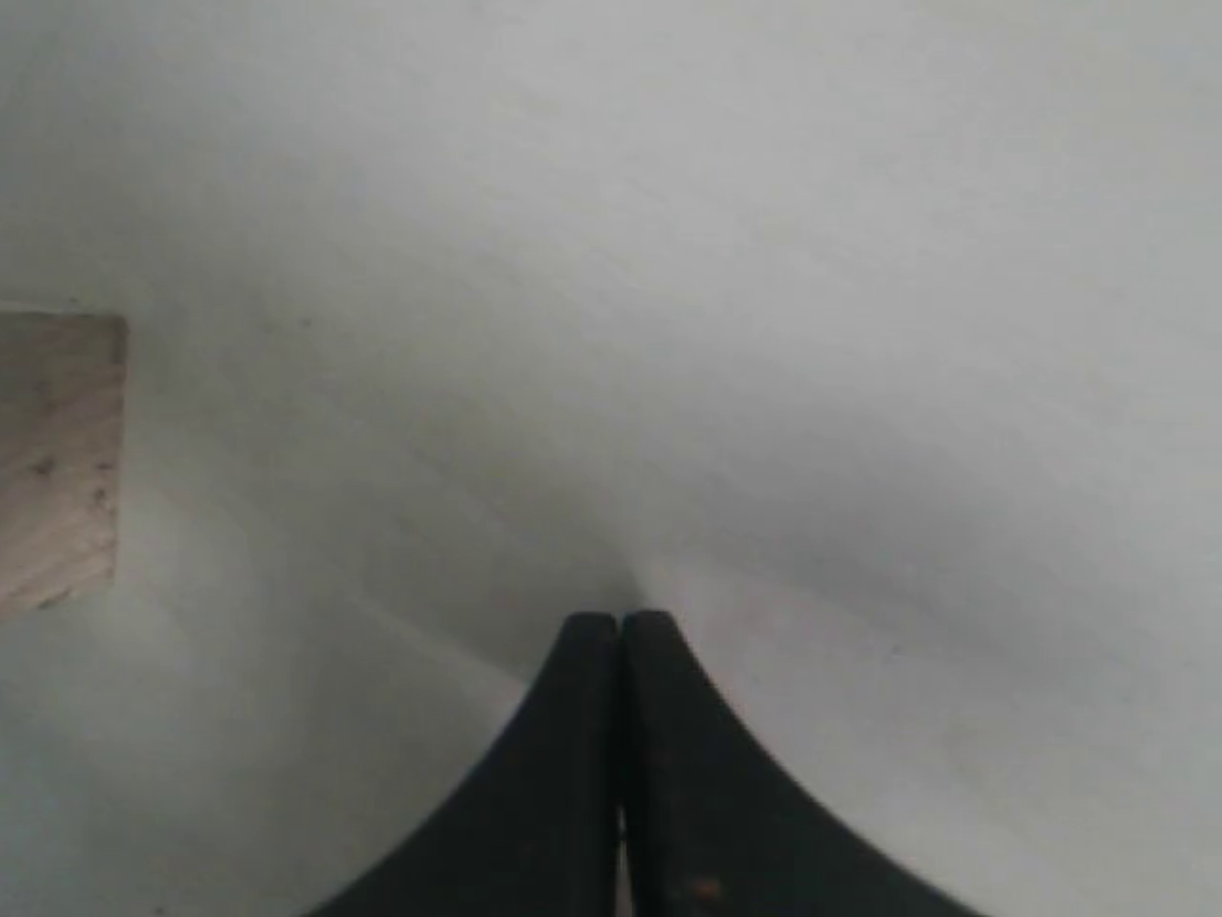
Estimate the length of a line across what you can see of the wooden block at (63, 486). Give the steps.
Real span: about 4.9 cm
Edges: (63, 316), (63, 597)
Apparent span = 597 - 316 = 281 px
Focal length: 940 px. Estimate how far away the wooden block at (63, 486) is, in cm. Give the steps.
Distance from the camera = focal length * real span / apparent span = 940 * 4.9 / 281 = 16.4 cm
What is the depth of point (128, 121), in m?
0.17
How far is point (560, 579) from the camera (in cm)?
13.7
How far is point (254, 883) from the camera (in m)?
0.17
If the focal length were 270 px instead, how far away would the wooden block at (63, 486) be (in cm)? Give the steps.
Distance from the camera = focal length * real span / apparent span = 270 * 4.9 / 281 = 4.7 cm
